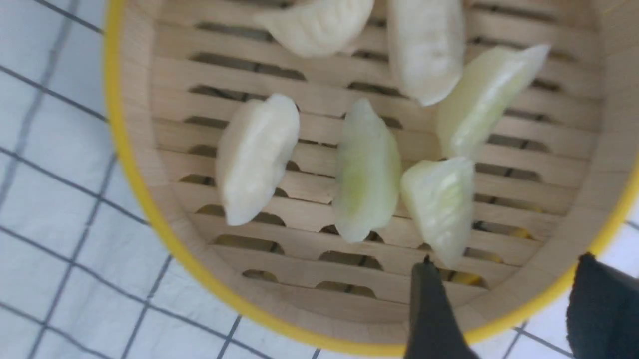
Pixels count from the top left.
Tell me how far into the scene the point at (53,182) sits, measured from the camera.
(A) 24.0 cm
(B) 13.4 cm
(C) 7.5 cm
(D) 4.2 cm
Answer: A
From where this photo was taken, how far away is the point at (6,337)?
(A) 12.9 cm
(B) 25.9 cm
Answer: B
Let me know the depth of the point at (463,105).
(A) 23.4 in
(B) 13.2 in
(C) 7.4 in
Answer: C
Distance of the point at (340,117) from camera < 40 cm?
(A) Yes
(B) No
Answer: A
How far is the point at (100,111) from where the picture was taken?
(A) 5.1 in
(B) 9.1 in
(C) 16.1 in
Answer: B
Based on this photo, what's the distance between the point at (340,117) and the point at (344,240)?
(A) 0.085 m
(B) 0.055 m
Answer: B
